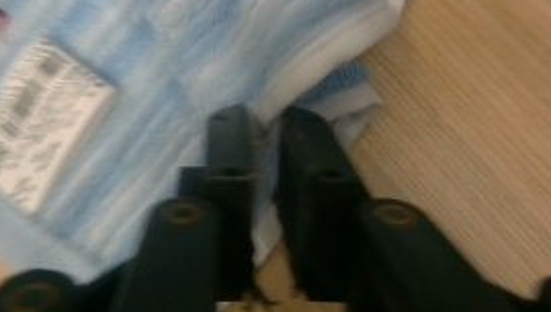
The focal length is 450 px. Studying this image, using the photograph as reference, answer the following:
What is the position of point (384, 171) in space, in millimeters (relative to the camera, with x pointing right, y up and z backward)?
(28, -4, -124)

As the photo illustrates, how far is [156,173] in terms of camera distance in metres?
0.097

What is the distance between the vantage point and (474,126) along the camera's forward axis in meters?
0.128

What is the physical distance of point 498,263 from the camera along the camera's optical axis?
0.126 metres

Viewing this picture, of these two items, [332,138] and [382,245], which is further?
[332,138]

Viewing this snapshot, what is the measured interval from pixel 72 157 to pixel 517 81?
4.85 inches

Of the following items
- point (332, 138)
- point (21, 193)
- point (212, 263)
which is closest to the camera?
point (212, 263)

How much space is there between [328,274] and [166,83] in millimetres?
55

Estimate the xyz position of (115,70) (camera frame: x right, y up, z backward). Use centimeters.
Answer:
(-3.8, 2.0, -10.0)

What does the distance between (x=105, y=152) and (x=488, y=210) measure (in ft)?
0.334

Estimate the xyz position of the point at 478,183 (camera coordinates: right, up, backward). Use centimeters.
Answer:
(5.3, -0.7, -12.7)

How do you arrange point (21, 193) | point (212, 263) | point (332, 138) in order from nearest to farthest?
1. point (212, 263)
2. point (332, 138)
3. point (21, 193)

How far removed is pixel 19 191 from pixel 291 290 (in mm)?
76

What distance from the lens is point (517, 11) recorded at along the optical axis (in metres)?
0.132

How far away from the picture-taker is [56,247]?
112 mm

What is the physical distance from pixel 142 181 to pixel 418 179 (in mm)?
73

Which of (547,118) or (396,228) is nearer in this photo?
(396,228)

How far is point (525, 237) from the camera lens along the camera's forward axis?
0.127 m

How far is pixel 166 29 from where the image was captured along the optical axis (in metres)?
0.103

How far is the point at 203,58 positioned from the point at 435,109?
0.215 feet

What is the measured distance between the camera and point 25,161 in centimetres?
11.2

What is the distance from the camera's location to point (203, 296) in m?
0.056
